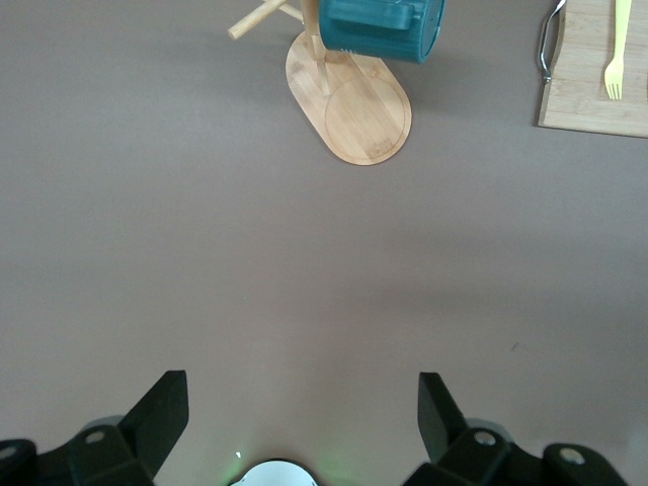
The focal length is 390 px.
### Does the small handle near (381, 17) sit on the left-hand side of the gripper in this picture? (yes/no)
no

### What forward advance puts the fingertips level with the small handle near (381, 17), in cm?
approx. 17.4 centimetres

